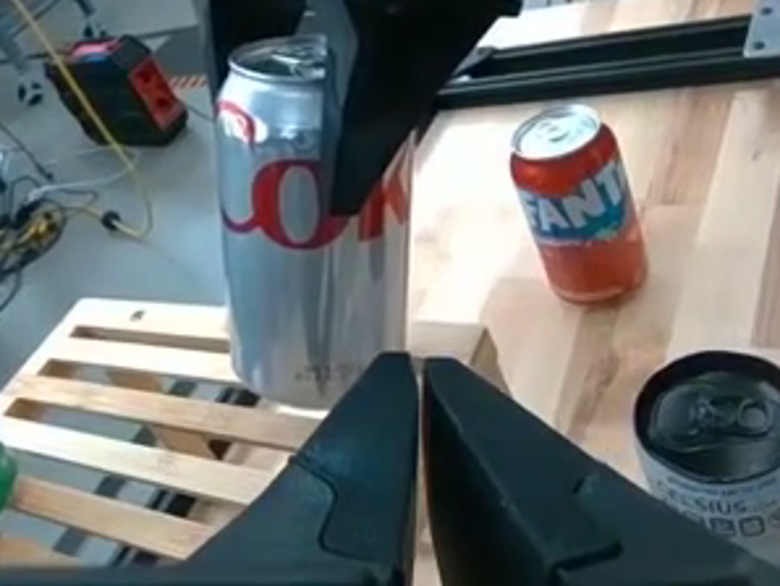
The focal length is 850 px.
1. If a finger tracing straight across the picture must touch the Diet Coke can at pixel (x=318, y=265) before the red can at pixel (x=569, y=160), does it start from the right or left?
Left.
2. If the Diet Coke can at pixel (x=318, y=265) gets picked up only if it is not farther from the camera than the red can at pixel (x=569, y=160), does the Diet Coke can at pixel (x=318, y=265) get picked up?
Yes.
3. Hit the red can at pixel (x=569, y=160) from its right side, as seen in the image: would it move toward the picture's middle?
Yes.
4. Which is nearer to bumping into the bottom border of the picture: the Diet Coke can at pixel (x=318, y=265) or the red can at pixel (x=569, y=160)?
The Diet Coke can.
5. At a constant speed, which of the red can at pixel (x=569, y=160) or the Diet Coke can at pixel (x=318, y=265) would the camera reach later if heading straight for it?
The red can.
